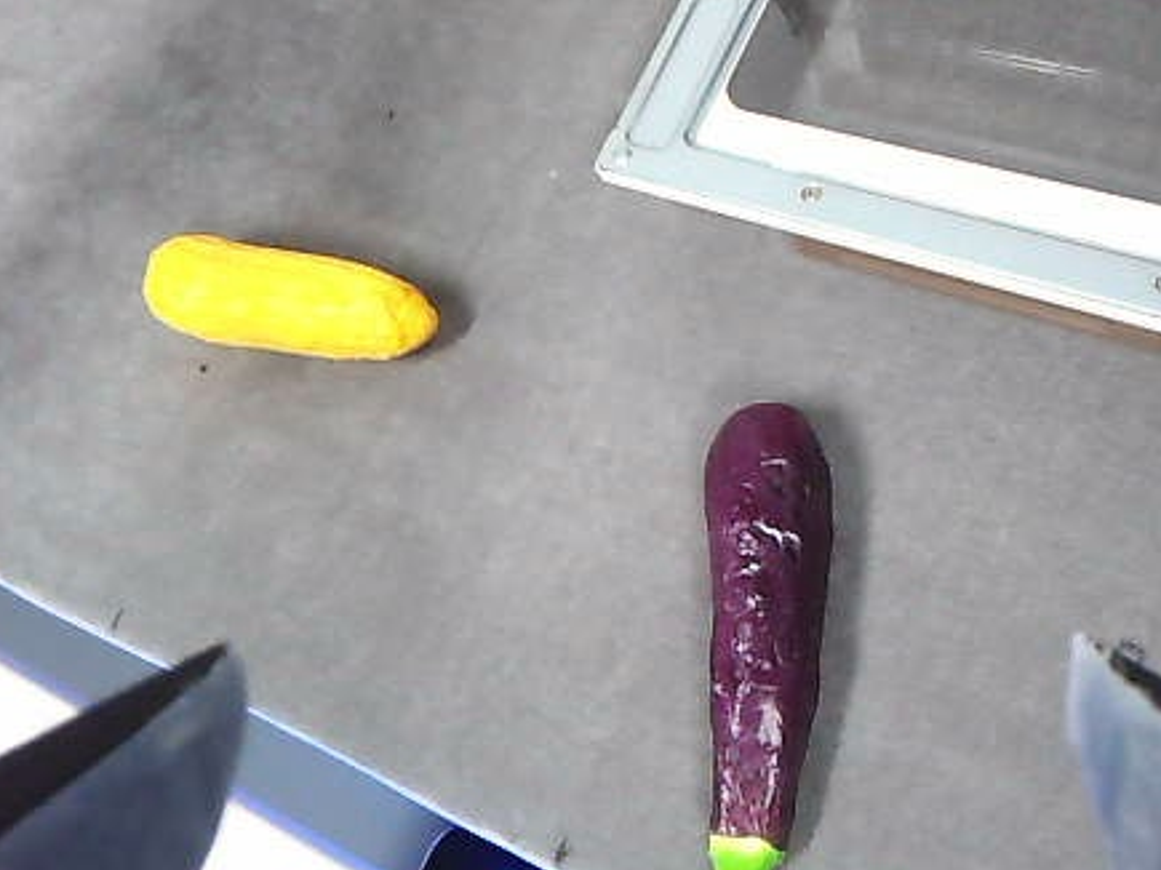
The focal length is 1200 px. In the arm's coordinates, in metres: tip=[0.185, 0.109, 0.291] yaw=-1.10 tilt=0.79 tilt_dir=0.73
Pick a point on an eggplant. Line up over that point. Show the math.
Eggplant: at (761, 636)
Going straight down, the gripper lands at: (889, 849)
Gap right in the picture ≈ -0.034 m
Gap up in the picture ≈ 0.062 m
Picture right, in the arm's axes = (cos(yaw), sin(yaw)) = (cos(-1.10), sin(-1.10)) = (0.454, -0.891)
Picture up, in the arm's axes = (-sin(yaw), cos(yaw)) = (0.891, 0.454)
Move = gap right × picture right + gap up × picture up = -0.034 × (0.454, -0.891) + 0.062 × (0.891, 0.454) = (0.040, 0.058) m
Target = tip + move = (0.185, 0.109) + (0.040, 0.058) = (0.225, 0.167) m
Length of the move = √(0.040² + 0.058²) = 0.070 m
Lined up before moving (within 0.02 m)? 0.070 ≥ 0.02, so no
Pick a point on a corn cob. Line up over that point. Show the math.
Corn cob: at (289, 300)
Going straight down, the gripper lands at: (889, 849)
Gap right in the picture ≈ -0.221 m
Gap up in the picture ≈ 0.206 m
Picture right, in the arm's axes = (cos(yaw), sin(yaw)) = (cos(-1.10), sin(-1.10)) = (0.454, -0.891)
Picture up, in the arm's axes = (-sin(yaw), cos(yaw)) = (0.891, 0.454)
Move = gap right × picture right + gap up × picture up = -0.221 × (0.454, -0.891) + 0.206 × (0.891, 0.454) = (0.083, 0.290) m
Target = tip + move = (0.185, 0.109) + (0.083, 0.290) = (0.268, 0.399) m
Length of the move = √(0.083² + 0.290²) = 0.302 m
Lined up before moving (within 0.02 m)? 0.302 ≥ 0.02, so no
